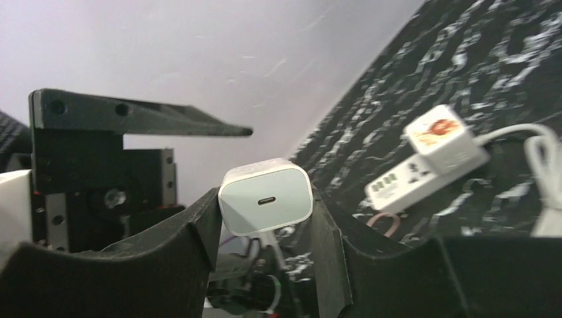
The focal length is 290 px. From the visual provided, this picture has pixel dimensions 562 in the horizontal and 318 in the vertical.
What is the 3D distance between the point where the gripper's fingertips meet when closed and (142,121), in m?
0.095

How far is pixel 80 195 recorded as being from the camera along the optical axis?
18.4 cm

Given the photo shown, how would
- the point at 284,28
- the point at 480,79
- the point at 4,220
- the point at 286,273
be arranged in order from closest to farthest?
the point at 4,220, the point at 480,79, the point at 286,273, the point at 284,28

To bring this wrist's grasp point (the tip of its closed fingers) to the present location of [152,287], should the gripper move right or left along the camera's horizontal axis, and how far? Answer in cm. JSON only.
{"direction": "left", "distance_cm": 2.1}

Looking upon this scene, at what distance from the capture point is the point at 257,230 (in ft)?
0.434

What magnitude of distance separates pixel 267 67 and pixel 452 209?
17.50 inches

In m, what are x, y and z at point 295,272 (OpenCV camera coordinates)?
(0.026, 0.202, 0.522)

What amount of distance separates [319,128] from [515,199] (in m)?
0.397

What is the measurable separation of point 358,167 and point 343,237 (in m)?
0.455

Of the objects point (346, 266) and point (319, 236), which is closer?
point (346, 266)

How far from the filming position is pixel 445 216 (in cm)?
37.3

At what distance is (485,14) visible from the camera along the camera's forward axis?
0.460 metres

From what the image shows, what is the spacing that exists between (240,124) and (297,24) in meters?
0.251

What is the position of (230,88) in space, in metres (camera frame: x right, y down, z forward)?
(-0.110, -0.160, 0.624)

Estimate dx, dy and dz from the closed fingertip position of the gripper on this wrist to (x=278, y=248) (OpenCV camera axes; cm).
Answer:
(0.1, 15.8, 43.7)

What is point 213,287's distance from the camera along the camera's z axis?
17.05 inches

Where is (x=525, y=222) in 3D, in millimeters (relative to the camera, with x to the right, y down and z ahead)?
(267, 66, 310)

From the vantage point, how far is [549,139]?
0.323 metres

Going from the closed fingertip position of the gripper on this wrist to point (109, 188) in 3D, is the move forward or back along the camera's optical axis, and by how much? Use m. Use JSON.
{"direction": "forward", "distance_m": 0.048}

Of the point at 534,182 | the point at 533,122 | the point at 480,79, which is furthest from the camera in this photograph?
the point at 480,79

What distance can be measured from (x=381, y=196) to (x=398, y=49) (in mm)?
327

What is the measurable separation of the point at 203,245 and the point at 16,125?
0.686 feet

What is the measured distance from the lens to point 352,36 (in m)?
0.636

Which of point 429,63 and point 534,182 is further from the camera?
point 429,63

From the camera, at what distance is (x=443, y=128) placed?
33.0cm

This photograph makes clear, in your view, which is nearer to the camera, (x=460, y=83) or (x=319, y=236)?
(x=319, y=236)

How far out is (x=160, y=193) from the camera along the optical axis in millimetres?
228
